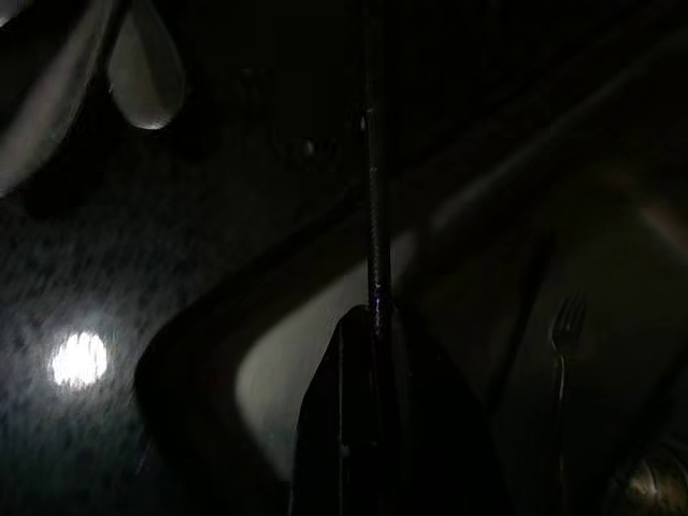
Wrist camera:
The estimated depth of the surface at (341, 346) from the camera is 3.5 inches.
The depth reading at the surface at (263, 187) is 5.9 inches.
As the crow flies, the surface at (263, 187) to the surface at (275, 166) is 0.3 inches.
